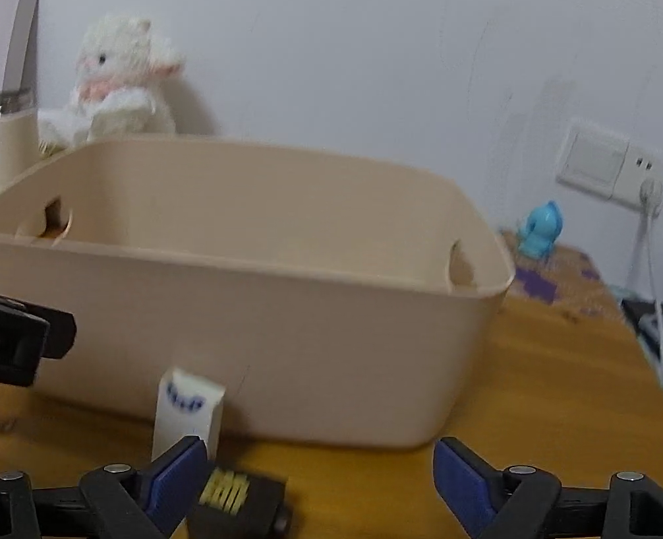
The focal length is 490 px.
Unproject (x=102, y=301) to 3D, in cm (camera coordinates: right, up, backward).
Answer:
(-10.7, -1.2, -21.3)

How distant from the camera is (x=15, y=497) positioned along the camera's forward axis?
2.71 inches

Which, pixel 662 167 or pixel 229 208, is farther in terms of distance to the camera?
pixel 662 167

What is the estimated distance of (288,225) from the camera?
41.0 cm

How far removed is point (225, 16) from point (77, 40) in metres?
0.243

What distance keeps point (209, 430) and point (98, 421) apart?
9.6 cm

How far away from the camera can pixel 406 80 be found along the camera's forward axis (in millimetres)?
594

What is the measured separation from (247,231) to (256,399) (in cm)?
19.7

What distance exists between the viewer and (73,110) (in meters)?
0.532

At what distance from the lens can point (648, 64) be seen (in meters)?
0.515

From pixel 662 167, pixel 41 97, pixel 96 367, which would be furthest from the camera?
pixel 41 97

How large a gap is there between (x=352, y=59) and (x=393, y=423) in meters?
0.488

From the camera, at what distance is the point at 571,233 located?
641mm

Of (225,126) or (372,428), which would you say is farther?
(225,126)

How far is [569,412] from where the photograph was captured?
1.088 feet

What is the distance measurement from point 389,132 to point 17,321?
56.9cm

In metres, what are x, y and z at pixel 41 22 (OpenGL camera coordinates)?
(-0.448, 0.407, -0.609)

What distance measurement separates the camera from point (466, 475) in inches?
4.15

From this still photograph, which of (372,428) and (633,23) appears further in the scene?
(633,23)

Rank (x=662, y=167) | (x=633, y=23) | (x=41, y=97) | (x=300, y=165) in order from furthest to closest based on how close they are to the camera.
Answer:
1. (x=41, y=97)
2. (x=662, y=167)
3. (x=633, y=23)
4. (x=300, y=165)

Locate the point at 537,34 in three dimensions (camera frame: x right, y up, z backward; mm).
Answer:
(256, 304, -535)

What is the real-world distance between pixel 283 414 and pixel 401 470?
3.08 inches

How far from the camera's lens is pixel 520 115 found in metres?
0.587
